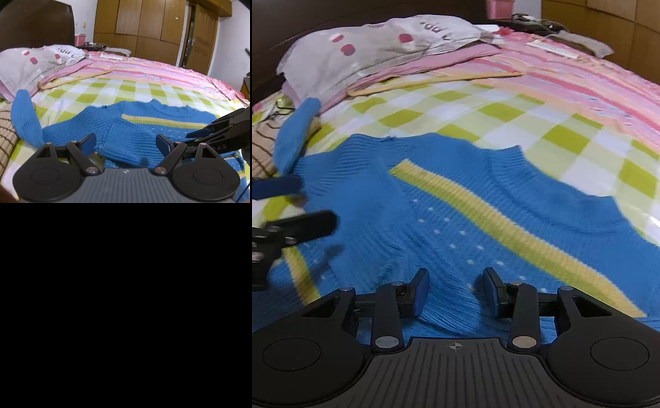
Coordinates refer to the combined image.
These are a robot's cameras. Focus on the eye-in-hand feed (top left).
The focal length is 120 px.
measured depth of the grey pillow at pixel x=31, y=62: 30 cm
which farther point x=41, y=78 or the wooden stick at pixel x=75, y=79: the wooden stick at pixel x=75, y=79
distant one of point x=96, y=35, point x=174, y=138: point x=96, y=35
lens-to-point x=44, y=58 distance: 37 cm
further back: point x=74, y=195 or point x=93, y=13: point x=93, y=13
